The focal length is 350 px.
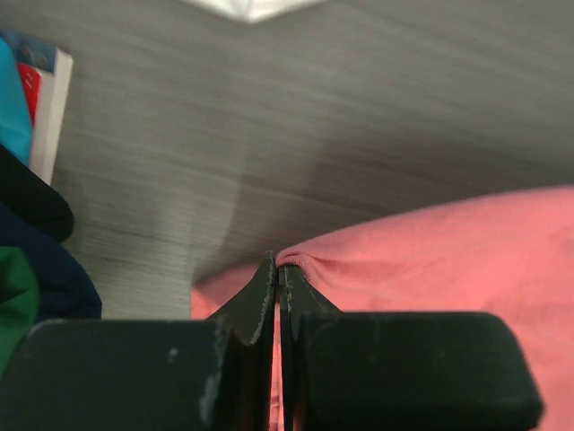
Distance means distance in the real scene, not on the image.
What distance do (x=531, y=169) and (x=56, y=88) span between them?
1.332 ft

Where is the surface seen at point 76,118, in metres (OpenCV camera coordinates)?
(-0.160, -0.075, 0.265)

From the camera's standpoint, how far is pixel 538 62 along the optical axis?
30.9cm

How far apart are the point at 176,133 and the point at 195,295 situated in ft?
0.455

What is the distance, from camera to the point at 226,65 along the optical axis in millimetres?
272

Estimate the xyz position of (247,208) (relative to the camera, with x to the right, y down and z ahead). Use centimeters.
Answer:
(-3.4, -0.7, 29.9)

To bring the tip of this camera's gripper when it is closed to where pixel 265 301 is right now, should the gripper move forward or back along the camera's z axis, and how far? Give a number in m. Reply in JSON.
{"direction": "back", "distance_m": 0.055}

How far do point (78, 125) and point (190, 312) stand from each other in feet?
0.579

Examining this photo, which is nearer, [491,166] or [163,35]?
[163,35]

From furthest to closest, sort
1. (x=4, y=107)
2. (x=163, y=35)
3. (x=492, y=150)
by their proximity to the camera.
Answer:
(x=492, y=150)
(x=163, y=35)
(x=4, y=107)

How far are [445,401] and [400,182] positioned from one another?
30.2cm

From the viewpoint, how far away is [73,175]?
27.3 centimetres

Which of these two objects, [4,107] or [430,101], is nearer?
[4,107]

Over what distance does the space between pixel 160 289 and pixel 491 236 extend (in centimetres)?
27.4

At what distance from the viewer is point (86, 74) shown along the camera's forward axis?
259mm

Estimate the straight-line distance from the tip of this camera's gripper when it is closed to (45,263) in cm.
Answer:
14.6

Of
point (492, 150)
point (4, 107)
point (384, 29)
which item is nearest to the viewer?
point (4, 107)

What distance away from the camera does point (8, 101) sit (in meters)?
0.206

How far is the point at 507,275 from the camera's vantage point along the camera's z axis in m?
0.298

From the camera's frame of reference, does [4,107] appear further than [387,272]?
No

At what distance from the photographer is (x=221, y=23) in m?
0.265

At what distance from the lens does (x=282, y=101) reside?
284mm

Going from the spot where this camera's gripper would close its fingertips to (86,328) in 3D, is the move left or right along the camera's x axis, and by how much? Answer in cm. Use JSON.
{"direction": "left", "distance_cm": 1.6}

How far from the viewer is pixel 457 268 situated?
28.3cm

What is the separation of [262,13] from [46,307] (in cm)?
23.7

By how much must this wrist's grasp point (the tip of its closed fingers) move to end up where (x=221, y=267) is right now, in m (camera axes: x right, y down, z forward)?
(-0.055, 0.025, 0.158)

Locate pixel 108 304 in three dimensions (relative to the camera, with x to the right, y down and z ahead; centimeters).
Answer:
(-15.4, 7.5, 29.9)
